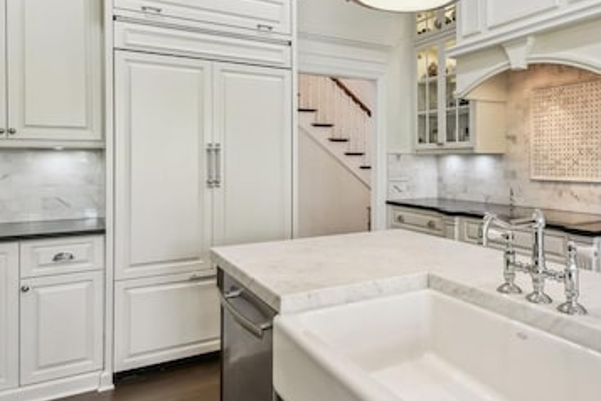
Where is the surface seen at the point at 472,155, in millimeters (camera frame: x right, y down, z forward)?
(1634, -417, 4313)

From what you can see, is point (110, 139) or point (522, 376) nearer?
point (522, 376)

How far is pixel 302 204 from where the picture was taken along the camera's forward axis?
249 inches

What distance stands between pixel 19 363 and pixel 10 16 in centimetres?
198

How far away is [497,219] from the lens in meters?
1.35

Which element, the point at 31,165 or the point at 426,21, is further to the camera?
the point at 426,21

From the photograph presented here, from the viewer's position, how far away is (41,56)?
3.20 metres

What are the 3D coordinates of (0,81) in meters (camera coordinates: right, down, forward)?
(-1.72, -0.72, 3.14)

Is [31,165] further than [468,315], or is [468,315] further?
[31,165]

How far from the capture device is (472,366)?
1367 millimetres

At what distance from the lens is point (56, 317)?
3.10 metres

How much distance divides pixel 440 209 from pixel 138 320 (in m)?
2.30

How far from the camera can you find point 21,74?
10.4 feet

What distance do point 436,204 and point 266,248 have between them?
2.59 meters

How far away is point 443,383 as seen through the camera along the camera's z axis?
1407 mm

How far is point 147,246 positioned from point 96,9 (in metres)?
1.57

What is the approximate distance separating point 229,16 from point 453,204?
247 cm

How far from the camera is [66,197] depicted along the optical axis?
3622 millimetres

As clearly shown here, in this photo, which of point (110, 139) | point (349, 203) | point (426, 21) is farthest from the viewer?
point (349, 203)

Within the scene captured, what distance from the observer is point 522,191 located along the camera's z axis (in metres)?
3.77

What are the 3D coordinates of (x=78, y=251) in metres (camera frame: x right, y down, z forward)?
(-1.24, 0.28, 3.12)

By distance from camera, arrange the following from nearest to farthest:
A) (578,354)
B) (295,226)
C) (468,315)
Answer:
(578,354) → (468,315) → (295,226)

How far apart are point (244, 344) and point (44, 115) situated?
2.27 m
